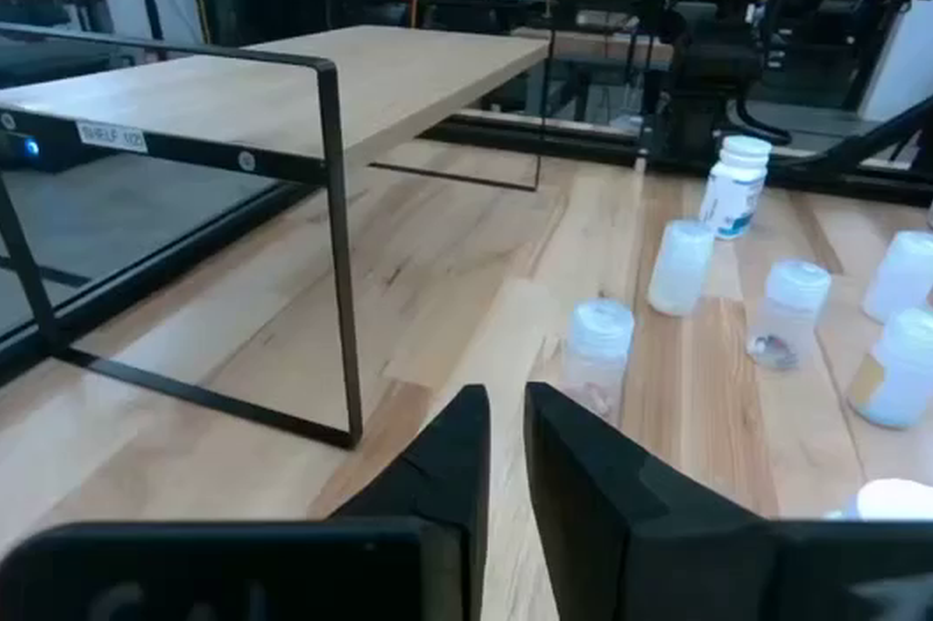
wondering how long the small translucent bottle at pixel (x=796, y=287) is
Answer:
approx. 68 mm
